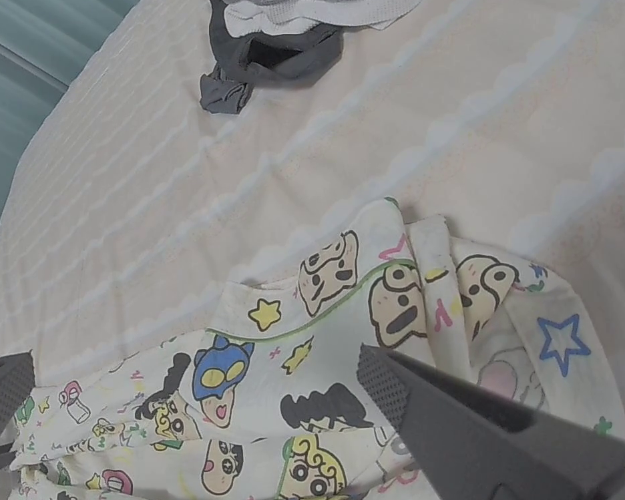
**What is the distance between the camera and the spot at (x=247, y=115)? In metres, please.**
0.316 metres.

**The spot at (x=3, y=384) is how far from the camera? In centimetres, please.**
6.0 centimetres.

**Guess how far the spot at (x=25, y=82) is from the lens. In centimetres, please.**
99.5 centimetres.

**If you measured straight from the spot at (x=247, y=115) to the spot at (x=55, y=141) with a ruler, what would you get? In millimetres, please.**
828 millimetres.

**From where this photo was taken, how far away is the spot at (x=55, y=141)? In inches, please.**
30.4 inches.

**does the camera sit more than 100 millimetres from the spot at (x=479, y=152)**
Yes.

